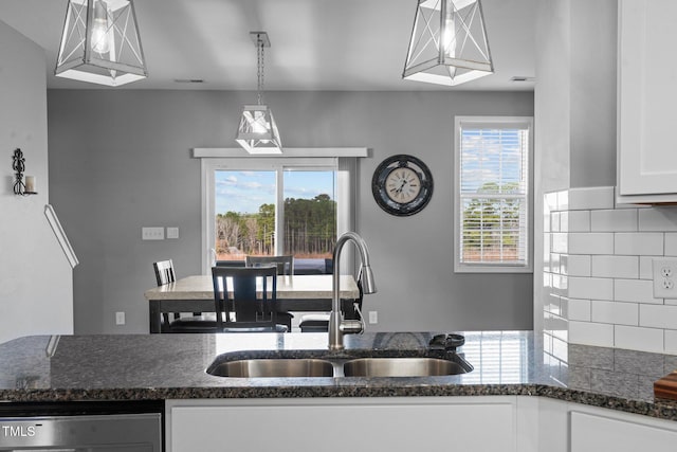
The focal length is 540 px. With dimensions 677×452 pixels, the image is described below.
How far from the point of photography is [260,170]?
5488 mm

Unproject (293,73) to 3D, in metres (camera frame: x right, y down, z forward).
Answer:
(-0.40, -1.36, 4.82)

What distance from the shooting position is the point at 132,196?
17.7ft

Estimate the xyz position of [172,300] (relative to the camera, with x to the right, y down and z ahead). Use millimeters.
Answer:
(-1033, 462, 3379)

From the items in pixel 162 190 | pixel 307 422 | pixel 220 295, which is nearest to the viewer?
pixel 307 422

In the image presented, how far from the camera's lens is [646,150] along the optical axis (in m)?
1.44

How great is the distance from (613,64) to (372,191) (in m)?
3.70

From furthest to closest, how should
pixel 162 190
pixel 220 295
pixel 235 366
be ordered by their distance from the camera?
pixel 162 190 > pixel 220 295 > pixel 235 366

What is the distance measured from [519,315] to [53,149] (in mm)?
4935

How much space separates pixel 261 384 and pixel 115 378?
1.27 ft

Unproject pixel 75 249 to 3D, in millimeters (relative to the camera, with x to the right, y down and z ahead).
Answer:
(-2600, 230, 5355)

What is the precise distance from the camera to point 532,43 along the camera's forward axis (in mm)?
4055

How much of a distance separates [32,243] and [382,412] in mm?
3520

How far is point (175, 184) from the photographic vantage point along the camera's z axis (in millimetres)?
5391

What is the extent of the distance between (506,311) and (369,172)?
6.44 ft

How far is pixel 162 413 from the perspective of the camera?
1.32 m

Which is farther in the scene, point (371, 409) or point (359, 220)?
point (359, 220)

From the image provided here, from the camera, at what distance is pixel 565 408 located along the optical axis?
131 centimetres

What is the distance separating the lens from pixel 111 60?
1633mm

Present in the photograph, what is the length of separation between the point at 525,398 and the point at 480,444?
0.16 metres

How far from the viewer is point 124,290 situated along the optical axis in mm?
5371

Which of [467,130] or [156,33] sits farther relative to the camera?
[467,130]

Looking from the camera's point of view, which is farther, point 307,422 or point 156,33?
point 156,33
